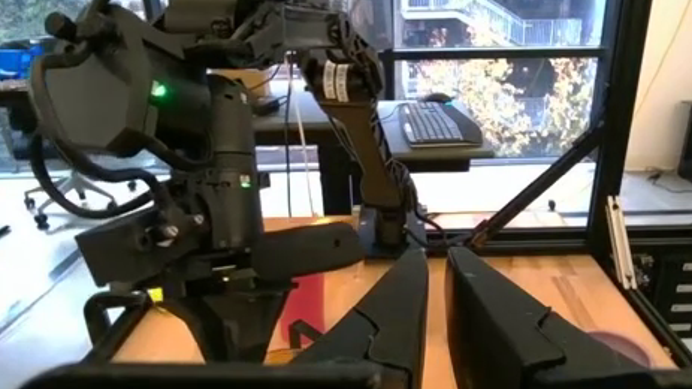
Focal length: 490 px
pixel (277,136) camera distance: 1.184 m
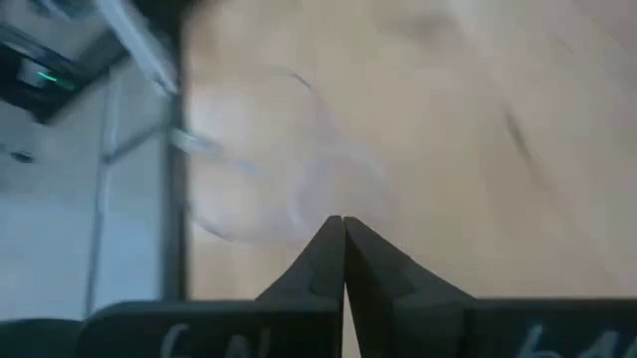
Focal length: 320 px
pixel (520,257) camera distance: 0.144 m
